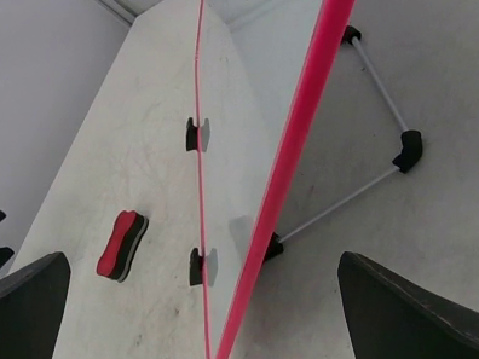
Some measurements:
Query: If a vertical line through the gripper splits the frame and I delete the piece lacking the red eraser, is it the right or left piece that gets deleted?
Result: Right.
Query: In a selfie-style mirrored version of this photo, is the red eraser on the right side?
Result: Yes.
